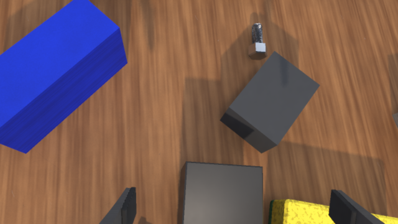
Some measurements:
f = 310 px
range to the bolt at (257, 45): 27.5 cm
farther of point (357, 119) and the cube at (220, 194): point (357, 119)
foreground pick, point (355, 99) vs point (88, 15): point (88, 15)
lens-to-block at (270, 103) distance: 23.5 cm
